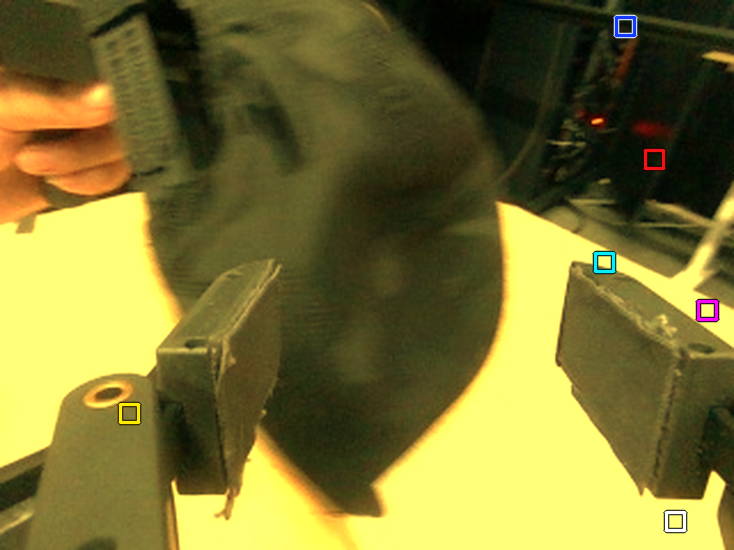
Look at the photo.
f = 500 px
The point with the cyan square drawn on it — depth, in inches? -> 22.9
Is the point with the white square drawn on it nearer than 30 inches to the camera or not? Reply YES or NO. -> YES
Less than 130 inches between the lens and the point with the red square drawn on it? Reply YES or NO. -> YES
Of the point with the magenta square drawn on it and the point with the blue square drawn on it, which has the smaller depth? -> point with the magenta square drawn on it
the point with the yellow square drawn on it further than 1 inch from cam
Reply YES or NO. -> YES
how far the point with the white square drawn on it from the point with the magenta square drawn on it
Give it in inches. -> 11.2
